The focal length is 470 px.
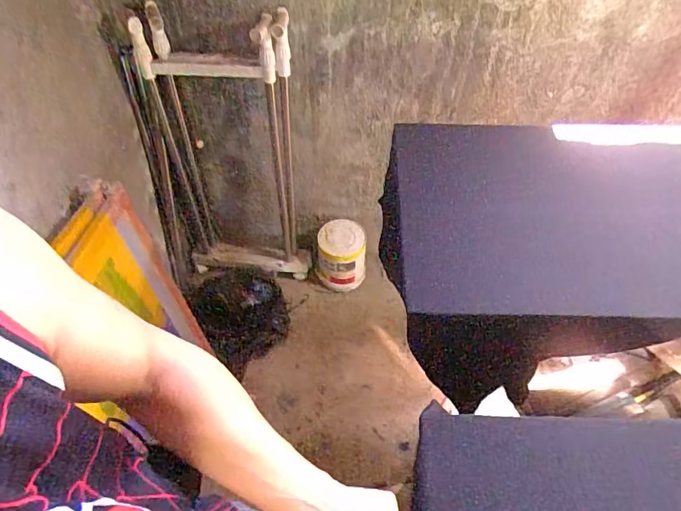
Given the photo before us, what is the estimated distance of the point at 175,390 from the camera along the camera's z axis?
1.396ft

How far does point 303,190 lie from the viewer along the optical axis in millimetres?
1565

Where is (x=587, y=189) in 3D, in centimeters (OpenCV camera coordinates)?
(49.6, -13.4, 95.4)

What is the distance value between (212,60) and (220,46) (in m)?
0.038

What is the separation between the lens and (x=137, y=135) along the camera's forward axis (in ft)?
4.390

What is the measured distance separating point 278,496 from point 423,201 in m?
0.724

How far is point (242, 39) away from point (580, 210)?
843 millimetres

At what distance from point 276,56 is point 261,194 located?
553 millimetres

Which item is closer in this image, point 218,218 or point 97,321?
point 97,321

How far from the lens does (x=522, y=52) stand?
1.251 metres

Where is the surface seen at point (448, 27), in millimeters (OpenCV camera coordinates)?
(271, -569, 1186)

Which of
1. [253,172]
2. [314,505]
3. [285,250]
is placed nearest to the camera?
[314,505]

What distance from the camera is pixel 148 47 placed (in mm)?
1121

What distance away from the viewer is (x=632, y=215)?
0.943 m

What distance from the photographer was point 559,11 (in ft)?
3.869

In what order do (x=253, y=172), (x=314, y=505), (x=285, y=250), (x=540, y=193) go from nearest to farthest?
(x=314, y=505), (x=540, y=193), (x=253, y=172), (x=285, y=250)

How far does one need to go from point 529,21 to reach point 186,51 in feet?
2.803

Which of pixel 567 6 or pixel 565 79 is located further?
pixel 565 79

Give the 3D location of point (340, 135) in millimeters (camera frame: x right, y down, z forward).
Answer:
(-1, -356, 1405)

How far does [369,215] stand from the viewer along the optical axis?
1.621m

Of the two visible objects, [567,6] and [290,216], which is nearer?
[567,6]

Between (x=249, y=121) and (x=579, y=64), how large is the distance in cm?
92.2

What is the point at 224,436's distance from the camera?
0.448 meters
